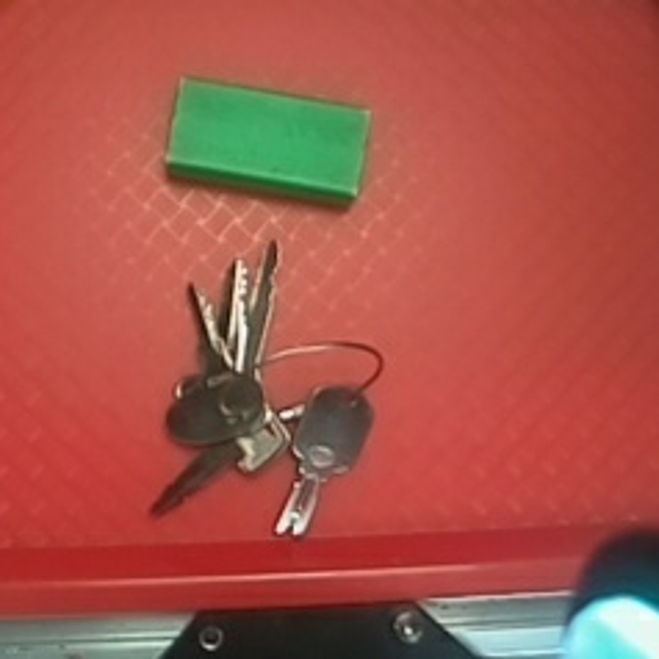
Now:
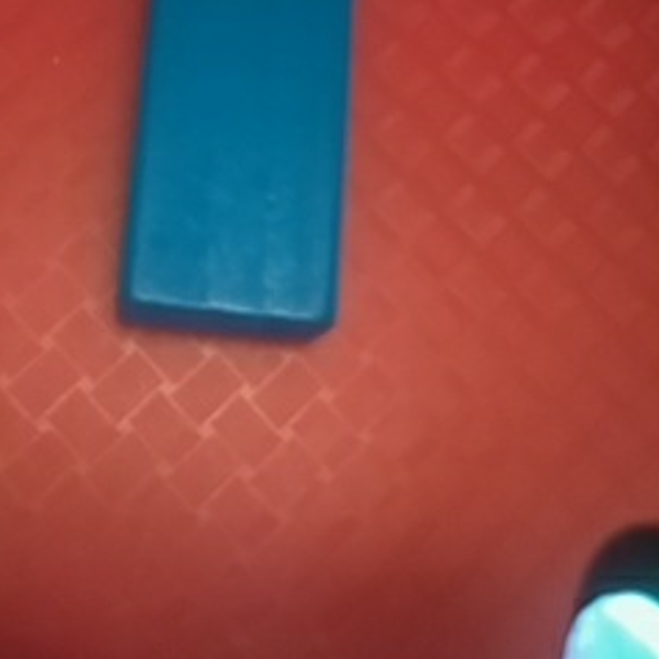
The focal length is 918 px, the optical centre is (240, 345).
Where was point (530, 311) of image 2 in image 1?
out of view
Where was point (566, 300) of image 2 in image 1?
out of view
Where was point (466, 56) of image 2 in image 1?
out of view
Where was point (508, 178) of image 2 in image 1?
out of view
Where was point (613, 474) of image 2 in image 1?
out of view
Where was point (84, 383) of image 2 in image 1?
out of view
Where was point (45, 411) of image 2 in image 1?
out of view
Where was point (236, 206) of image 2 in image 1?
out of view
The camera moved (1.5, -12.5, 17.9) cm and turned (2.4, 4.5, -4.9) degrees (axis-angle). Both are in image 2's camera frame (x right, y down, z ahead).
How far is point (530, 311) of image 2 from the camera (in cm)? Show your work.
Match in image 1: out of view, so can't triangulate
Depth ≈ 14.0 cm
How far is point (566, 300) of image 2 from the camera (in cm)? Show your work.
Match in image 1: out of view, so can't triangulate
Depth ≈ 14.1 cm
